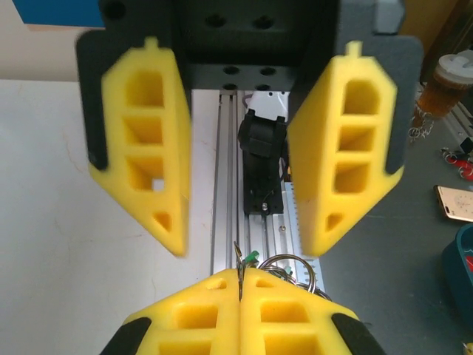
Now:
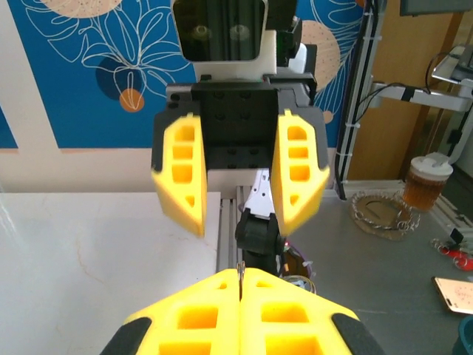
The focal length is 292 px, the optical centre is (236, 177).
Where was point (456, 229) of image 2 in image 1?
[469, 138]
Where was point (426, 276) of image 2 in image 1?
[428, 185]
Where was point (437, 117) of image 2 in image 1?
out of view
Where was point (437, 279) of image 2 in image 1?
[439, 187]
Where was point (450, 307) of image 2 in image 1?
[447, 214]
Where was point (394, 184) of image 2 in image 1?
hidden
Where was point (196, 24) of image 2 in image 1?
moved
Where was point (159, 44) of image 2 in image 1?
out of view
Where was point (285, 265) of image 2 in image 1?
[288, 167]
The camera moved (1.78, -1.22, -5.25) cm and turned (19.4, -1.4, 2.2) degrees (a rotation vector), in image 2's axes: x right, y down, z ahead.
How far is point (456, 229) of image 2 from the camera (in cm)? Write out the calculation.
Match in image 1: (469, 138)
Lens distortion: small
Without the rotation = (469, 138) rotated by (-19.4, 1.4, -2.2) degrees = (483, 229)
Disparity in x = 483 - 456 = 27 px
Pixels from centre = 483 - 236 = 247 px
Depth = (focal length × move right - pixels from centre × move ahead) / disparity = (292 × 1.78 - 247 × (-5.25)) / 27 = (519.76 - (-1296.75)) / 27 = 1816.51 / 27 = 67.3 cm
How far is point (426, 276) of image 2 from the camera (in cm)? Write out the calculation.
Match in image 1: (428, 185)
Lens distortion: small
Without the rotation = (428, 185) rotated by (-19.4, 1.4, -2.2) degrees = (454, 281)
Disparity in x = 454 - 426 = 28 px
Pixels from centre = 454 - 236 = 218 px
Depth = (focal length × move right - pixels from centre × move ahead) / disparity = (292 × 1.78 - 218 × (-5.25)) / 28 = (519.76 - (-1144.5)) / 28 = 1664.26 / 28 = 59.4 cm
